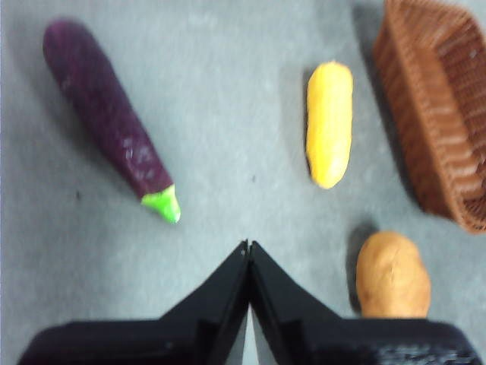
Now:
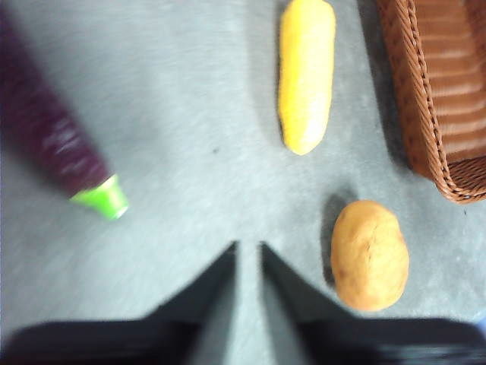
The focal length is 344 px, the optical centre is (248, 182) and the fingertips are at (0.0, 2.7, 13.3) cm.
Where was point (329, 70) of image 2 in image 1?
[348, 120]
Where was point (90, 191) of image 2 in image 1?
[157, 194]
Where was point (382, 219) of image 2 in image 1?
[402, 246]
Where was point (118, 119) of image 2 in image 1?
[179, 148]
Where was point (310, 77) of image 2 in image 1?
[333, 124]
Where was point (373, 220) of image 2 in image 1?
[395, 245]
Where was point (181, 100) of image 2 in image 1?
[227, 137]
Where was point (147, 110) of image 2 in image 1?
[200, 143]
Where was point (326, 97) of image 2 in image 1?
[347, 141]
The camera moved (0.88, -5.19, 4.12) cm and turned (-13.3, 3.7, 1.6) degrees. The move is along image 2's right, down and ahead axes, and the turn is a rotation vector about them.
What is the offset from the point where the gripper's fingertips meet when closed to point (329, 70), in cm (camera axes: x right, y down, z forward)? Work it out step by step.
In image 1: (348, 120)
Lens distortion: small
Corrected for the turn = (348, 120) rotated by (13.3, -3.7, -1.6) degrees = (328, 31)
Shift in y = 31 − 70 = -39 px
Pixels from centre = 31 − 182 = -151 px
Depth = (focal length × move down − pixels from centre × move ahead) ÷ shift = (344 × (-5.19) − (-151) × 4.12) ÷ (-39) = (-1785.36 − (-622.12)) ÷ (-39) = -1163.24 ÷ (-39) = 29.8 cm
Right of the camera = (x − centre x) × depth ÷ focal length = (329 − 248) × 29.8 ÷ 344 = 7.0 cm
Down from the camera = (y − centre y) × depth ÷ focal length = (70 − 182) × 29.8 ÷ 344 = -9.7 cm
From the fingertips = (right, down, depth) − fingertips = (7.0, -9.7, 29.8) − (0.0, 2.7, 13.3) = (7.0, -12.4, 16.5) cm
Between the fingers? no
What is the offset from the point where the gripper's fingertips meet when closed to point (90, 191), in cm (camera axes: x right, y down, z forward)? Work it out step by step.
In image 1: (157, 194)
Lens distortion: small
Corrected for the turn = (157, 194) rotated by (13.3, -3.7, -1.6) degrees = (130, 116)
Shift in y = 116 − 191 = -75 px
Pixels from centre = 116 − 182 = -66 px
Depth = (focal length × move down − pixels from centre × move ahead) ÷ shift = (344 × (-5.19) − (-66) × 4.12) ÷ (-75) = (-1785.36 − (-271.92)) ÷ (-75) = -1513.44 ÷ (-75) = 20.2 cm
Right of the camera = (x − centre x) × depth ÷ focal length = (90 − 248) × 20.2 ÷ 344 = -9.3 cm
Down from the camera = (y − centre y) × depth ÷ focal length = (191 − 182) × 20.2 ÷ 344 = 0.5 cm
From the fingertips = (right, down, depth) − fingertips = (-9.3, 0.5, 20.2) − (0.0, 2.7, 13.3) = (-9.3, -2.2, 6.9) cm
Between the fingers? no
